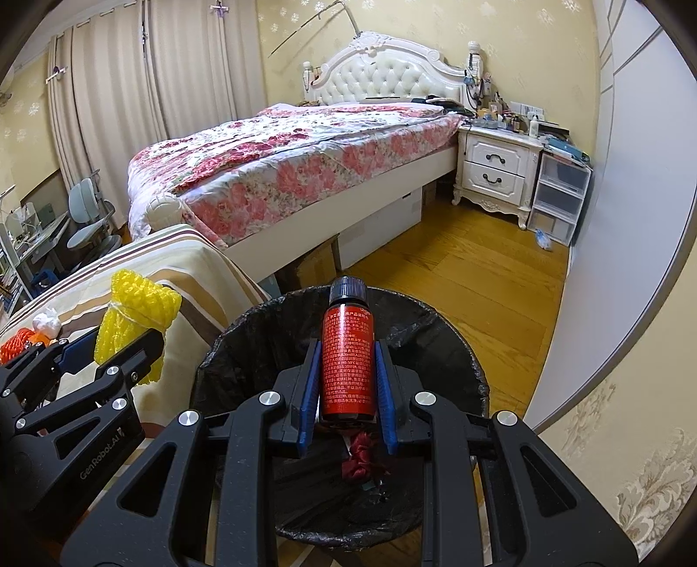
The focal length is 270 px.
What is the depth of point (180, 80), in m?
1.753
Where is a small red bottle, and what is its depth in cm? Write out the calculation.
Position in the image: (347, 329)
Edge pixels: (322, 352), (373, 351)
Apparent size = sqrt((373 - 322)^2 + (352 - 351)^2) = 51 px
Actual size ≈ 2.1 cm
Distance = focal length * actual size / apparent size = 270 * 2.1 / 51 = 11.1 cm
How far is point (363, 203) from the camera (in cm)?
107.4
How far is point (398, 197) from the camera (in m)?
1.246
